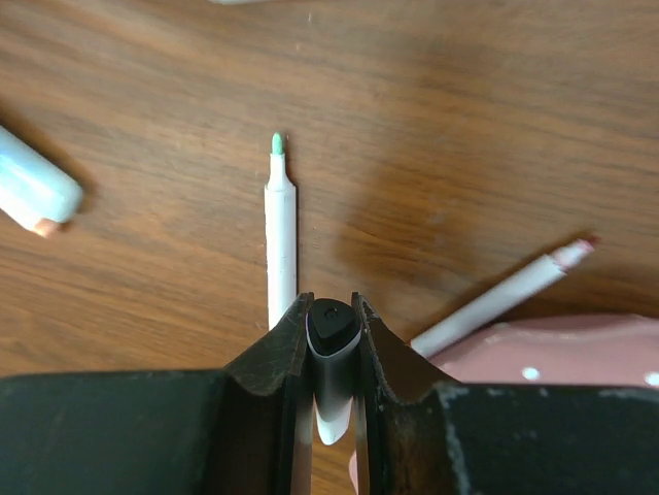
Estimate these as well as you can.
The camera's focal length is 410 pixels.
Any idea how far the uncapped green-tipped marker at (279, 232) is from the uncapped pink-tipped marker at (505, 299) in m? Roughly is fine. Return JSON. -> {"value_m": 0.09}
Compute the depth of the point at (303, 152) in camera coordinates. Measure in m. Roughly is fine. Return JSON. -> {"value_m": 0.16}
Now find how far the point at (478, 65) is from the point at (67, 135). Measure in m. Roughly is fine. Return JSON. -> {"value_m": 0.18}
